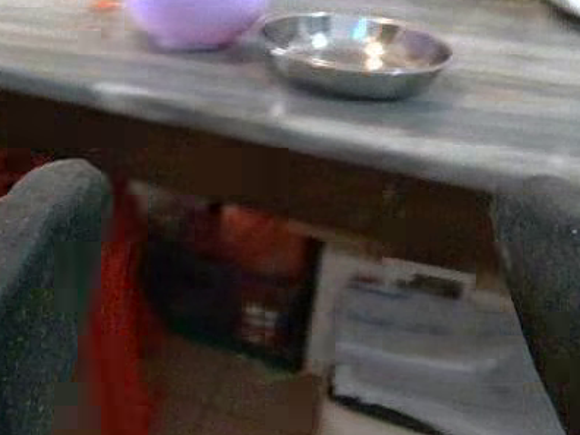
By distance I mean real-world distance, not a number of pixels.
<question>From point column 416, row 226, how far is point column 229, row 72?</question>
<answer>0.177 metres.</answer>
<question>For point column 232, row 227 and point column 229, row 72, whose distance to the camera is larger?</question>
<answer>Point column 232, row 227.</answer>
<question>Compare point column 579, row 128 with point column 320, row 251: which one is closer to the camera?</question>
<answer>Point column 579, row 128.</answer>
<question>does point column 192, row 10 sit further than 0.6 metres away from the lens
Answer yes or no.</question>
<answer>No.</answer>
